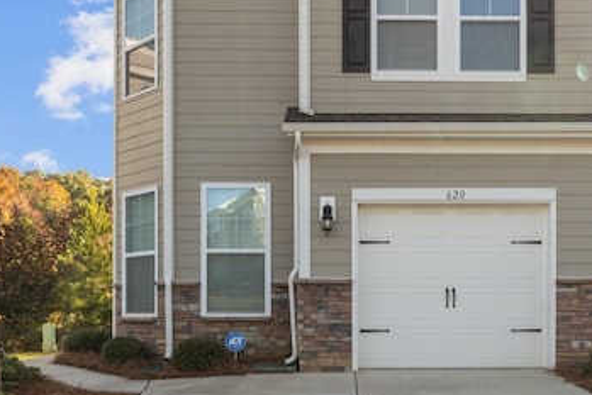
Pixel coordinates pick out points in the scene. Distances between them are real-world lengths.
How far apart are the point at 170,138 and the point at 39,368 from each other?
11.6ft

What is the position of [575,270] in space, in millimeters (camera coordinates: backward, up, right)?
(-9174, -933, 3561)

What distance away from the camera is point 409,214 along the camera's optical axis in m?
9.44

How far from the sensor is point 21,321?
27.4 feet

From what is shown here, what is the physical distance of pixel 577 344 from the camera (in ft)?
30.0

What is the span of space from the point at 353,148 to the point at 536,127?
231cm

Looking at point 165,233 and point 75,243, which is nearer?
point 165,233

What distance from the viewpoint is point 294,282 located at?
9.44 m

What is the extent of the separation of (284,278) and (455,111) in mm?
3272

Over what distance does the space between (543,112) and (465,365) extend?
3407 millimetres

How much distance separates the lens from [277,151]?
404 inches

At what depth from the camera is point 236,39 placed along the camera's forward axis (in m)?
10.3

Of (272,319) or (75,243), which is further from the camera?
(75,243)

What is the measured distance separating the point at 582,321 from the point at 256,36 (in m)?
5.76

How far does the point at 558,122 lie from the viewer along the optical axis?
8.89 metres

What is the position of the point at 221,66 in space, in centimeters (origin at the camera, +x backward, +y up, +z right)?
(-1029, 183, -104)

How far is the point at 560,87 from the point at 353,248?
3.45 metres

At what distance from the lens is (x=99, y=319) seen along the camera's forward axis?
2135cm

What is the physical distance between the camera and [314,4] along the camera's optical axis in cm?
954

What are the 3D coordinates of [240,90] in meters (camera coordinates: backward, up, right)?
(-10.27, 1.50, -0.78)
